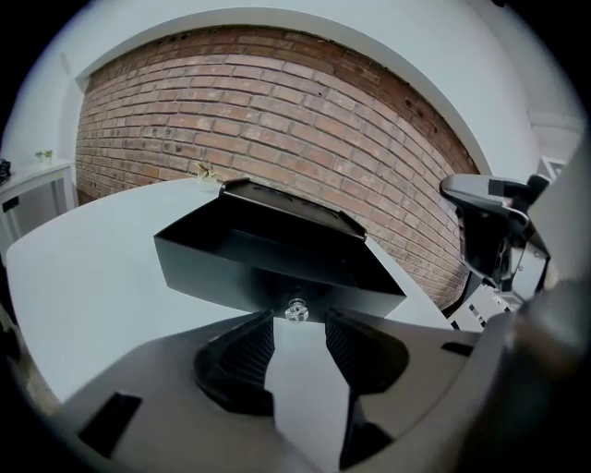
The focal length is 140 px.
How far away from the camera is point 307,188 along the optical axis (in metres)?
0.50

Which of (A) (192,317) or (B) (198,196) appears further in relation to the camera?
(B) (198,196)

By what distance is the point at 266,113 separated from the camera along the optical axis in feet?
1.25

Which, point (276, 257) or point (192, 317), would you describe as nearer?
point (192, 317)

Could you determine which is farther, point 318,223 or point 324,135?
point 324,135

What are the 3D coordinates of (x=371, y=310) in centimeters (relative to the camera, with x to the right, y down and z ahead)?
(8.0, 7.9, 13.0)

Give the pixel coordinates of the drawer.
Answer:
[243,260]

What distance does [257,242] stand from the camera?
0.20 meters

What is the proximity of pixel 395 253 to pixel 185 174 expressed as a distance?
1.05 metres

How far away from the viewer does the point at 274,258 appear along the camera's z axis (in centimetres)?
18.1

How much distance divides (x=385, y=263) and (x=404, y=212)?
1.179 ft

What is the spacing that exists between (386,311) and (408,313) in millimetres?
115

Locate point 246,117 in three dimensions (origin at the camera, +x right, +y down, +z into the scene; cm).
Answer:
(-18.1, -42.4, 38.2)

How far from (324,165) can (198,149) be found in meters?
0.49

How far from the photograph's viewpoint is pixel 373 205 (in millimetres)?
532

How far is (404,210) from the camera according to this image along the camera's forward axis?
21.28 inches

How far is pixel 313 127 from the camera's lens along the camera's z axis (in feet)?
1.34

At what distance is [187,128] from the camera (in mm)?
372
